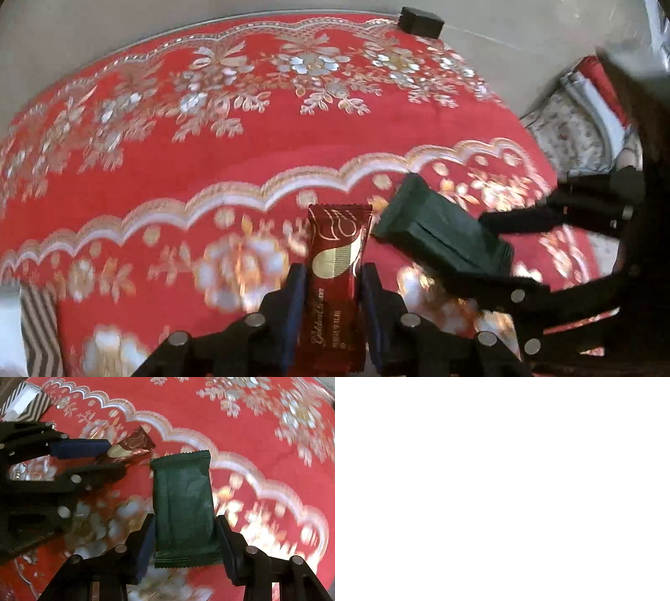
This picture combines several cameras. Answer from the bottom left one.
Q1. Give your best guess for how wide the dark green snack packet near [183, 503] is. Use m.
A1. My estimate is 0.045 meters.

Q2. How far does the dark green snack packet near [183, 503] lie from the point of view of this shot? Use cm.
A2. Roughly 11.8 centimeters from the viewpoint.

